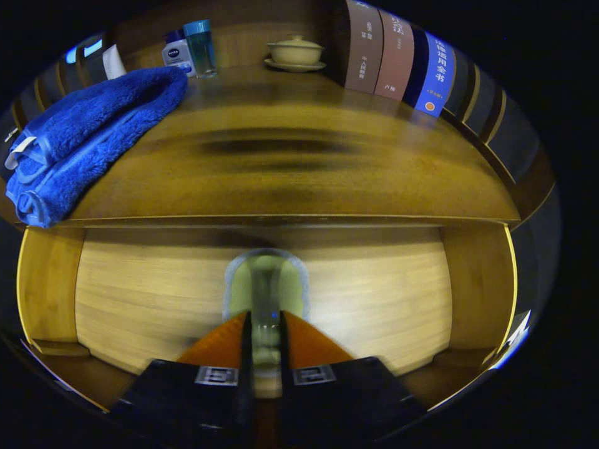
Tell me the distance from the camera to the counter at x=299, y=162. Answer in millimetres.
93
Tell me the distance from the viewpoint to the point at x=427, y=249. Answer in millimetres.
213
How much farther from the camera is the point at x=296, y=115 than the point at x=268, y=153 (millimetres)?
23
what is distance of the point at x=393, y=242 to the camera
Answer in millimetres.
212
i need the depth for the point at x=166, y=209
Answer in millimetres.
73
Can you tell how far the point at x=182, y=217 is from the camera (millimetres)?
70
